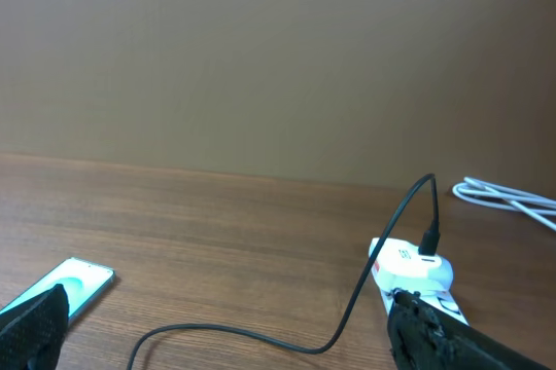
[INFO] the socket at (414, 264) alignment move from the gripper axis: 17.9 cm to the right; 13.5 cm down
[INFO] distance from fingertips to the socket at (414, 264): 29.4 cm
